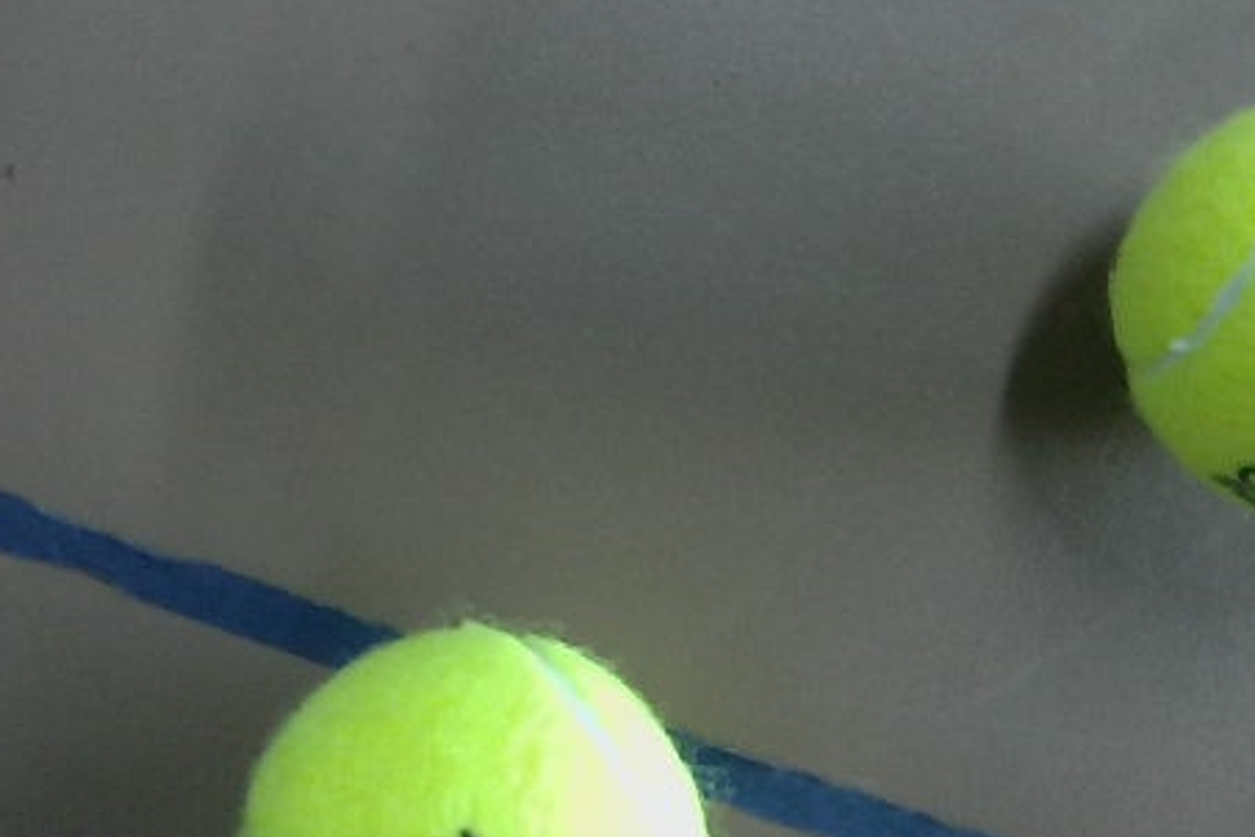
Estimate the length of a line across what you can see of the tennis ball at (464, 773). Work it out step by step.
Real size ~ 6.0 cm
Endpoints: (253, 773), (688, 773)
Size in the image = 688 - 253 = 435 px
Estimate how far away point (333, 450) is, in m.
0.223
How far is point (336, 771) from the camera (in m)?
0.167
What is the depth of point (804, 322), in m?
0.224
